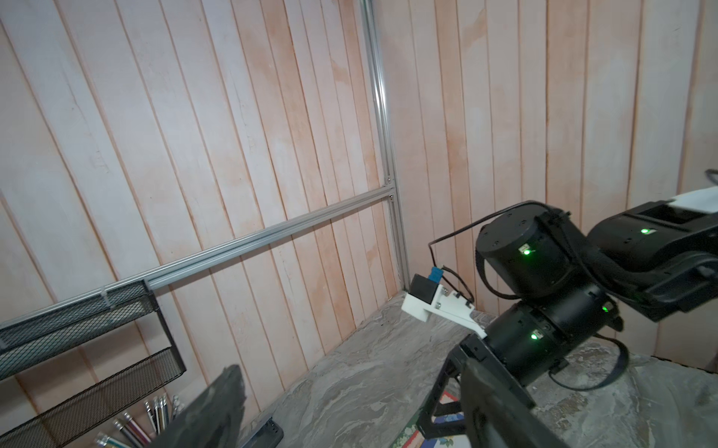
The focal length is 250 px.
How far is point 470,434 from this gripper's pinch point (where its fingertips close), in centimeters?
4.4

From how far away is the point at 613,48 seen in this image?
1.555ft

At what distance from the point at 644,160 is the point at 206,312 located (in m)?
0.92

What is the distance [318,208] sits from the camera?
0.71 meters

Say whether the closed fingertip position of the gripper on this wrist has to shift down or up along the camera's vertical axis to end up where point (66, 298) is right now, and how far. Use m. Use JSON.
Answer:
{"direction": "down", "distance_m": 0.045}

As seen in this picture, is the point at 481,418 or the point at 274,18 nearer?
the point at 481,418

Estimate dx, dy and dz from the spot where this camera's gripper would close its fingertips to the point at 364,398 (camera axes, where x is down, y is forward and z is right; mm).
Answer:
(302, 463, 26)

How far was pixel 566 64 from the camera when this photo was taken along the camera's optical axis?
521mm

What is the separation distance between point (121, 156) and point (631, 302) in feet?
2.20

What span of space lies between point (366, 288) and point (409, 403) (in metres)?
0.35

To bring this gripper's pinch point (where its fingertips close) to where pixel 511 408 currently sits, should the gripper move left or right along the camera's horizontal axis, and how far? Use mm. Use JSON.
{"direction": "right", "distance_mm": 43}

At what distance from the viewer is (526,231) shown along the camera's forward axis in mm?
204

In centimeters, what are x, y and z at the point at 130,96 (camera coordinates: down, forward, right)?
(-21.2, 42.8, -37.8)

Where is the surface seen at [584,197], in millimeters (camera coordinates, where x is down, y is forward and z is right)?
(-67, 559, 516)

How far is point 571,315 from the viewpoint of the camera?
0.21 m

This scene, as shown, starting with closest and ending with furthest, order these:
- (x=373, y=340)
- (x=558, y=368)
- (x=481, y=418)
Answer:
(x=481, y=418)
(x=558, y=368)
(x=373, y=340)

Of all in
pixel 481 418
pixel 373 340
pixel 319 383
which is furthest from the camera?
pixel 373 340

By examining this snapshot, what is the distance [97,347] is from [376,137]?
0.81 meters

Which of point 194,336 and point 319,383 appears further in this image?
point 319,383

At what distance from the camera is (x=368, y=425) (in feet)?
1.65

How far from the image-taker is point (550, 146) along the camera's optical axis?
1.886 ft

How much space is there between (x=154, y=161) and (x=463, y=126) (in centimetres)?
71.6

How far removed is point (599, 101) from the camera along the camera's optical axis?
504 mm

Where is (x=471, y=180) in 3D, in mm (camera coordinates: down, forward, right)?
(-130, 710, 336)

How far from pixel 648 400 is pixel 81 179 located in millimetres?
999

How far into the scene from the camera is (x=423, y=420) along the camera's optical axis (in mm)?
241

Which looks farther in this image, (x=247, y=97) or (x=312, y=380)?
(x=312, y=380)
